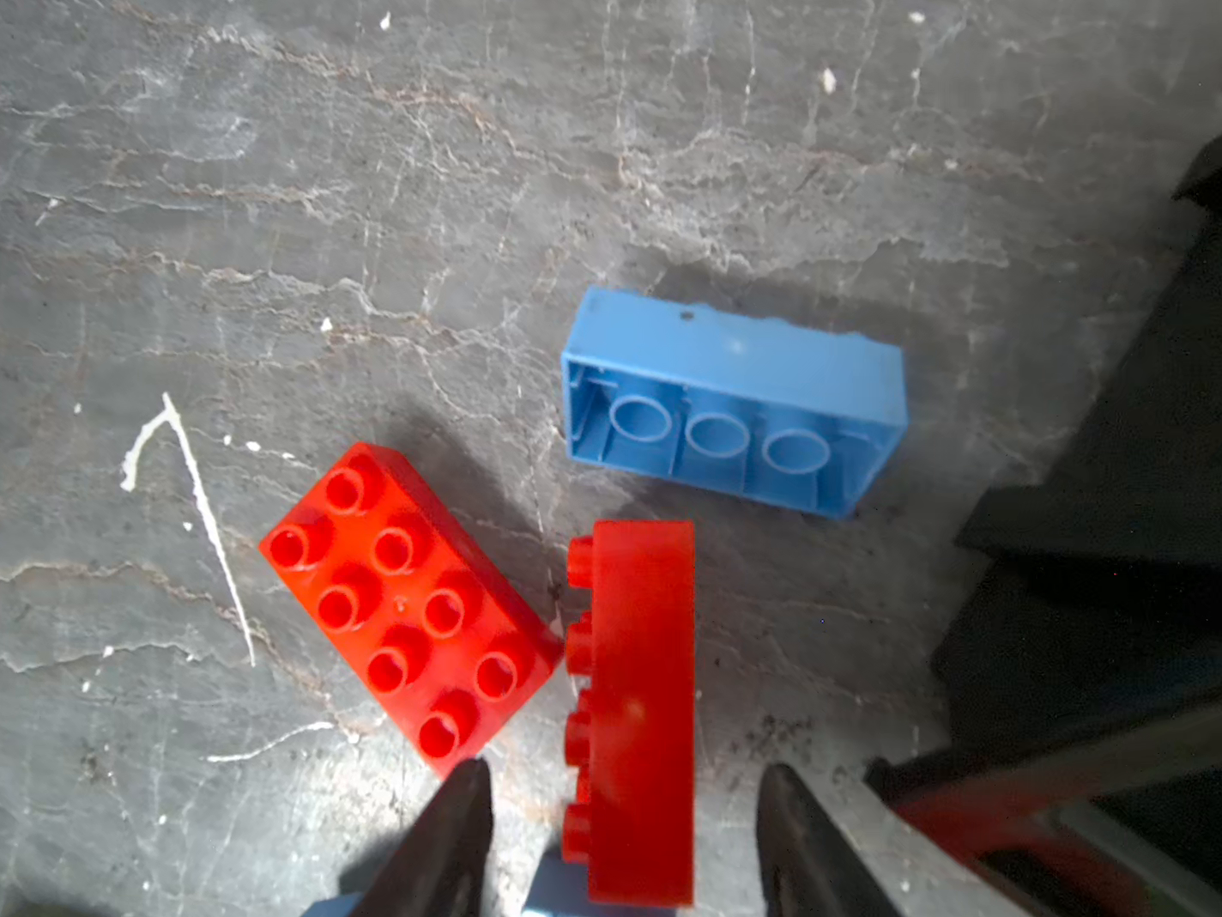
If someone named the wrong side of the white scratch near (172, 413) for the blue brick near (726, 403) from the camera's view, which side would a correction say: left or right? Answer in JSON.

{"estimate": "right"}

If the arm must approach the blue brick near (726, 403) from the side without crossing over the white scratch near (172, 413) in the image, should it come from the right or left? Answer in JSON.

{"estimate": "right"}

